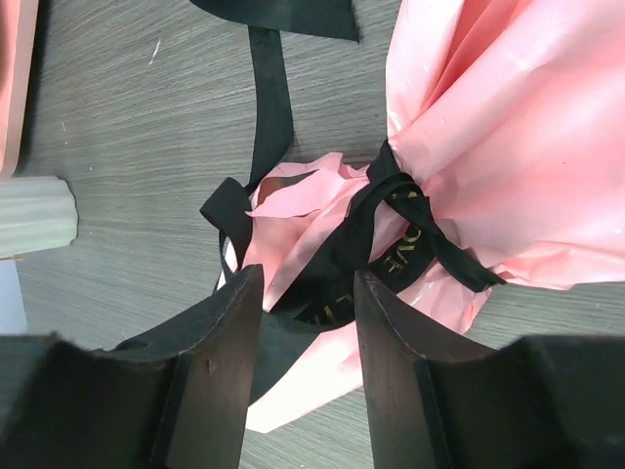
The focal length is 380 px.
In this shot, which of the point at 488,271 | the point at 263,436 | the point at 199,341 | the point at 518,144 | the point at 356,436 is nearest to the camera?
the point at 199,341

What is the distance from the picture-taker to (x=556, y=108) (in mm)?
111

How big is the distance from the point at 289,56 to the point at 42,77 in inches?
13.92

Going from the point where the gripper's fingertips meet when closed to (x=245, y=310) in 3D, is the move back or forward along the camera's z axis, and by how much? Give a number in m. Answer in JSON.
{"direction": "back", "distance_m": 0.043}

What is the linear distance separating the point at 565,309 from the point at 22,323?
0.798m

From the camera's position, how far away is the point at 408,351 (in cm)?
7.1

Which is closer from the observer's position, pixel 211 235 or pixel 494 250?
pixel 494 250

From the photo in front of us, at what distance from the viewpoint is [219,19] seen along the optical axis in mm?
255

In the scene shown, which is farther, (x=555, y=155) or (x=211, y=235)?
(x=211, y=235)

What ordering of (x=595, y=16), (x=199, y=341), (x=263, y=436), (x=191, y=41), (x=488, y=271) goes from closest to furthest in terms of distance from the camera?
(x=199, y=341) < (x=595, y=16) < (x=488, y=271) < (x=191, y=41) < (x=263, y=436)

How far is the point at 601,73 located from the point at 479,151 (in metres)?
0.037

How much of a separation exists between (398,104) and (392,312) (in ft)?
0.271

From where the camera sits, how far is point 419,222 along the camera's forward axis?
0.472 ft

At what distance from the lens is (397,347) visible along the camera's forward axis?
2.94 inches

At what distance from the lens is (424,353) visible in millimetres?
70

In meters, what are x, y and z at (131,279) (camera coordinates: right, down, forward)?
(-0.184, 0.046, 0.384)

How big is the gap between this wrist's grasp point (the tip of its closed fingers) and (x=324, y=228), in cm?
2.5

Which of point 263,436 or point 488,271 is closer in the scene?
point 488,271

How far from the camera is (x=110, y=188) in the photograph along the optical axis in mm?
376

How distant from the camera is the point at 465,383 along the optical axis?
0.151 feet

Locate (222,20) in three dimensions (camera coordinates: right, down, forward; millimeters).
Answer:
(-61, -143, 253)

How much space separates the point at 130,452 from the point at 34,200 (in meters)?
0.445

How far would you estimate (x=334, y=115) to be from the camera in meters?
0.216

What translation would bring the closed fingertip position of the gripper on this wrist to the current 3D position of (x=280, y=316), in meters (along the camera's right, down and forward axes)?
(-0.010, 0.015, 0.003)

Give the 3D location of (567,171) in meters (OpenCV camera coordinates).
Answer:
(0.077, -0.019, 0.115)

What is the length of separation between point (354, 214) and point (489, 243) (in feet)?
0.162

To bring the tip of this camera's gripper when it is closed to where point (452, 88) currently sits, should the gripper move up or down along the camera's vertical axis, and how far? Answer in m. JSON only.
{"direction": "up", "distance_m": 0.066}
